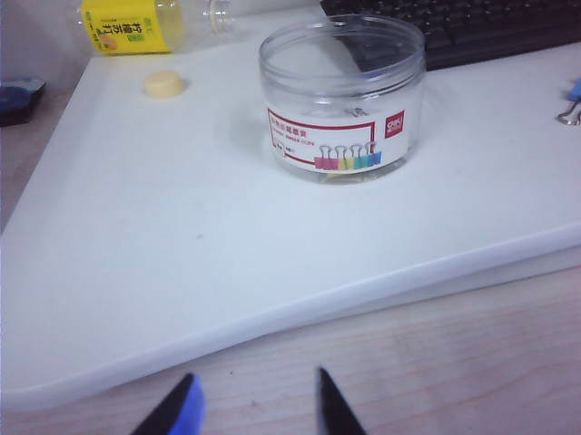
The camera sees the yellow cap at pixel (164,83) at a depth of 36.8 centimeters.
The camera sees the yellow-labelled bottle at pixel (137,22) at a depth of 42.6 centimeters.
To fit around the yellow cap at pixel (164,83), the fingers should spread 4.0 centimeters.
